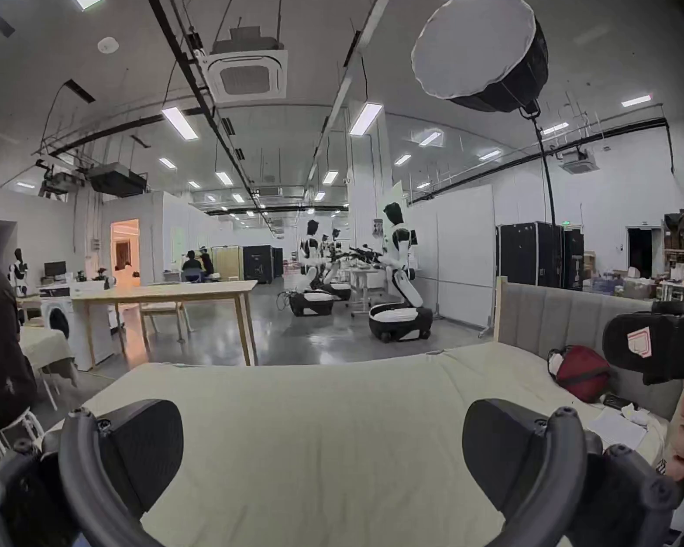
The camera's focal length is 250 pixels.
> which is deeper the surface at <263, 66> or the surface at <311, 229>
Probably the surface at <311, 229>.
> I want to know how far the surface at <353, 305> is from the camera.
Close to 4.69 m.
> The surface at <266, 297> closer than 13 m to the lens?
yes
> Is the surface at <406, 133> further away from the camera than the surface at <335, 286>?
yes
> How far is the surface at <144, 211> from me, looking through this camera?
It's 5.31 m away.
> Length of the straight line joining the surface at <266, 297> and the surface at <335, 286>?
Around 1.86 m, point to point.
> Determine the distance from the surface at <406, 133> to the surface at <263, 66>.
The distance is about 5.99 m.
